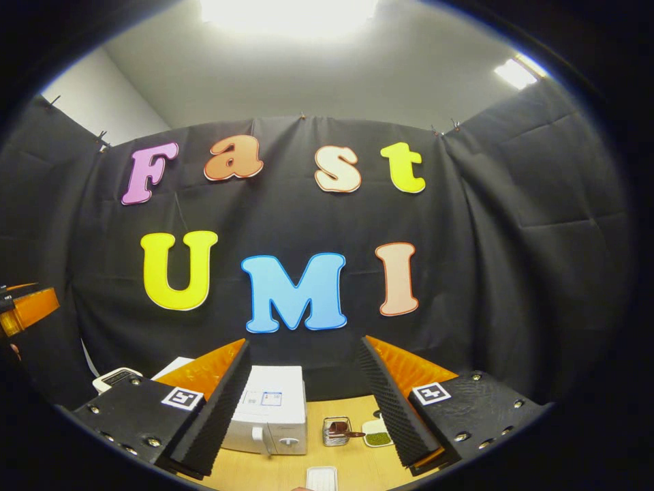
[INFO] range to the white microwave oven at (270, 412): 0.31 m
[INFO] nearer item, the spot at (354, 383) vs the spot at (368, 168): the spot at (354, 383)
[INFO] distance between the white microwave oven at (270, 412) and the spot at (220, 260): 0.54 m
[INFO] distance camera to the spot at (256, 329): 0.66 m
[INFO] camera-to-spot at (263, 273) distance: 0.69 m
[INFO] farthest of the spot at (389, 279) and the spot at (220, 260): the spot at (389, 279)
